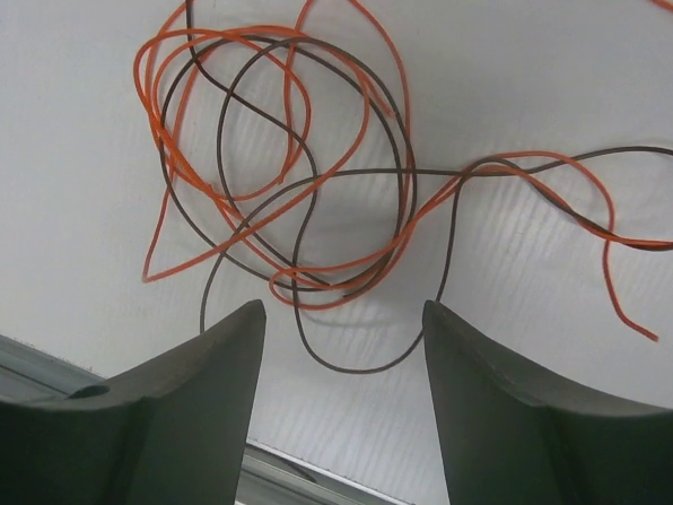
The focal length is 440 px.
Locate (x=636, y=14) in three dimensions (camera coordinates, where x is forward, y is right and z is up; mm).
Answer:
(160, 110, 87)

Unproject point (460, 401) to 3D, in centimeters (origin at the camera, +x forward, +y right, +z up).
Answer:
(10.0, 2.9, -3.4)

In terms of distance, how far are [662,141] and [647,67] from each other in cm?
2.8

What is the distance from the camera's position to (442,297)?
19.4 cm

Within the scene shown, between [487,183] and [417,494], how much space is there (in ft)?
0.509

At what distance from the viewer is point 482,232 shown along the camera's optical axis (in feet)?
0.607

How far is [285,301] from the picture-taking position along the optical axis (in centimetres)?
20.8

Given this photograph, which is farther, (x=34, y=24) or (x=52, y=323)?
(x=52, y=323)

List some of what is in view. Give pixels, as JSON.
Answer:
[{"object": "cables", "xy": [287, 191]}]

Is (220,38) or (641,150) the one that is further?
(220,38)

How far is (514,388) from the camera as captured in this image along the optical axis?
0.253 feet

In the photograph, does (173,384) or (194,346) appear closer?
(173,384)

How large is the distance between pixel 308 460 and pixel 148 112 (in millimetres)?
187

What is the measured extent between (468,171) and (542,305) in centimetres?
6.6

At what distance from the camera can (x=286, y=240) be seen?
20.3cm

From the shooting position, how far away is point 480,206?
0.601 feet

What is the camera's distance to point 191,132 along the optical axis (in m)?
0.201

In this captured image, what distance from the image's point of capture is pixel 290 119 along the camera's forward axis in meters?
0.192
